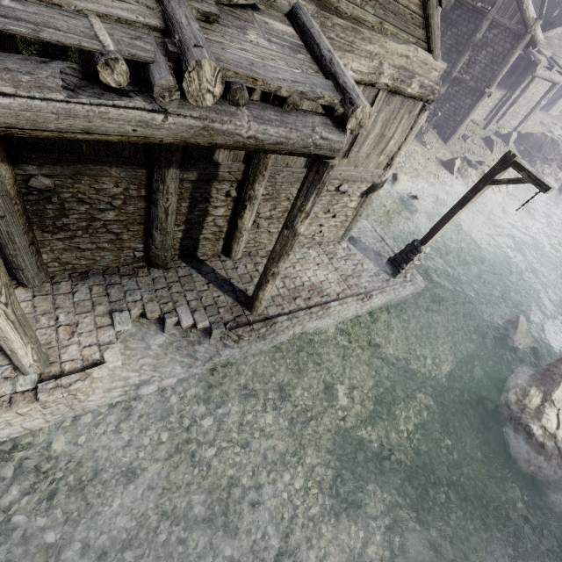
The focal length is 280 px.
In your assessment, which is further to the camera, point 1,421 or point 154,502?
point 154,502

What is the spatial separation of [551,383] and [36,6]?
14.3 metres

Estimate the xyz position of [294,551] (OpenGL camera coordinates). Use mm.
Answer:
(287, -5713, -5926)

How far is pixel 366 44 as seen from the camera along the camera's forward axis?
218 inches

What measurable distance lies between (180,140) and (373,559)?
29.3 feet

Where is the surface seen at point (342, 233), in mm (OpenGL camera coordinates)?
(2442, 1888, -11086)

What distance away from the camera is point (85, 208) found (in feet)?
18.3

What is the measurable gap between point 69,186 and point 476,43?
23293 mm

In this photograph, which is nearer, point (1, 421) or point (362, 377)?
point (1, 421)

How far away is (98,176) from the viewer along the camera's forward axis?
5145mm

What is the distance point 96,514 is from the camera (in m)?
5.35

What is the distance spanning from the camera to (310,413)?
25.5 feet

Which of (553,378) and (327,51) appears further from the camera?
(553,378)

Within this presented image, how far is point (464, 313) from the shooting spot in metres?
12.5

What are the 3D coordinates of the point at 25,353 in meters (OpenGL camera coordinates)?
(-4.21, -1.20, -4.64)

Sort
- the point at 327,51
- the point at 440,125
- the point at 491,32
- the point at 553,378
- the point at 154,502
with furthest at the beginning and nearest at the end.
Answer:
the point at 440,125
the point at 491,32
the point at 553,378
the point at 154,502
the point at 327,51

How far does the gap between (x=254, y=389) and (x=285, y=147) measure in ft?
20.2

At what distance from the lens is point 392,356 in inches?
388

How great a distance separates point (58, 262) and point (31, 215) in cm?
133

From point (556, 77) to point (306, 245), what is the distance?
2916 centimetres

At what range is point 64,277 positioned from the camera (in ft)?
21.1

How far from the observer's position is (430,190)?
17.2m

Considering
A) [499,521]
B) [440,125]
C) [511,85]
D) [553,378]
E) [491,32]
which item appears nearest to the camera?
[499,521]
